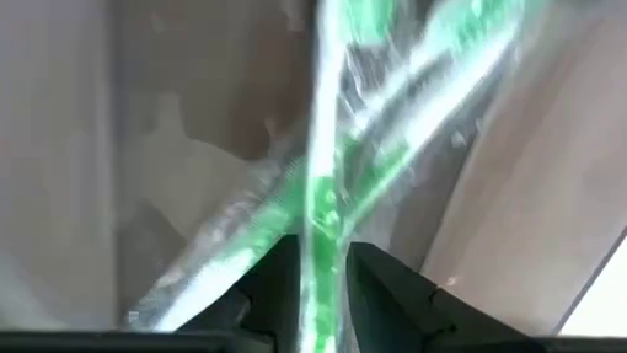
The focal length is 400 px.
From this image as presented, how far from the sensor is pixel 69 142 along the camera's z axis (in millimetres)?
116

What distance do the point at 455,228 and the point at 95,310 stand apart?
0.477ft

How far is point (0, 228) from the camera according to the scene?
4.89 inches

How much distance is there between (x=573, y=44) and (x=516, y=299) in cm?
11.7

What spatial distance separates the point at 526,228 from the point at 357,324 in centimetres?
11.1

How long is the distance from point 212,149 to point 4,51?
2.42 inches

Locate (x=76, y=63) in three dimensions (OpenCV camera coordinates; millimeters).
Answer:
(-66, -31, 107)

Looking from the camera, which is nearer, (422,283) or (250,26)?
(422,283)

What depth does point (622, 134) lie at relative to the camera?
15.8cm

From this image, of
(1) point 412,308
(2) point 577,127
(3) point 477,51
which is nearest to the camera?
(1) point 412,308

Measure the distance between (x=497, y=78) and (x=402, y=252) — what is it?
0.074 meters

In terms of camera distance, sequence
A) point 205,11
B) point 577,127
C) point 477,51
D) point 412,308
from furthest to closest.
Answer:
point 577,127, point 477,51, point 205,11, point 412,308

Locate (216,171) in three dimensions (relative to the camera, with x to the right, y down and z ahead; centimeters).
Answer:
(-3.2, -0.2, 13.0)

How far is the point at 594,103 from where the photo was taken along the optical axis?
14.9 cm

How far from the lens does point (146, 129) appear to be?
0.391 feet

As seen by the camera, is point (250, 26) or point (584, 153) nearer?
point (250, 26)

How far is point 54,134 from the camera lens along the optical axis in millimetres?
114

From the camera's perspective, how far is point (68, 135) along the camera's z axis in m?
0.115

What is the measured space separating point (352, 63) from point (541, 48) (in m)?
0.063

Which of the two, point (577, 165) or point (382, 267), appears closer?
point (382, 267)

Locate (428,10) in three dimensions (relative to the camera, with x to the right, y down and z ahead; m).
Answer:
(0.034, -0.049, 0.120)

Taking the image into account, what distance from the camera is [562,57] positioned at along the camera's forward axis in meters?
0.137

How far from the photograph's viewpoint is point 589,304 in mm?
208
